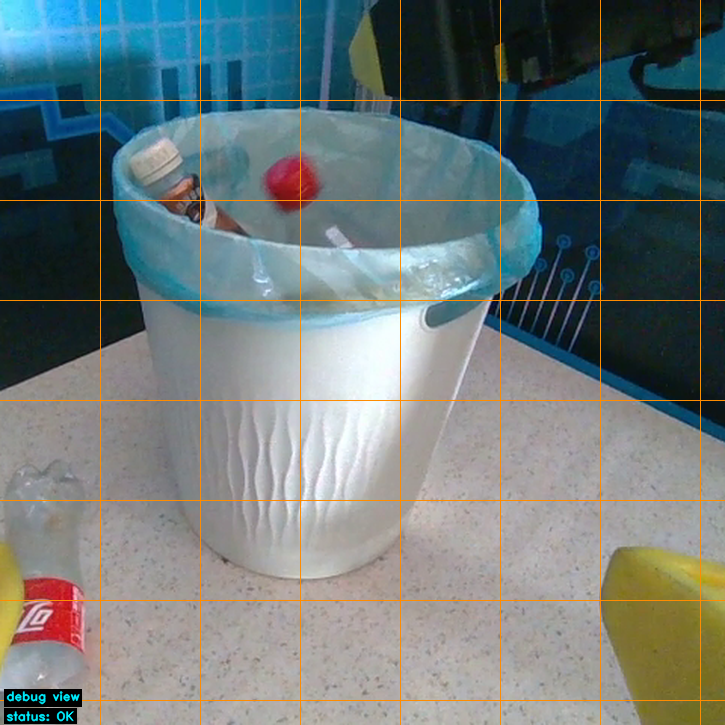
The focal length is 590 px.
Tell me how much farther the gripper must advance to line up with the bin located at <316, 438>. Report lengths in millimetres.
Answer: 232 millimeters
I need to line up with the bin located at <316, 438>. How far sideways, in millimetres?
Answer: Right: 4 millimeters
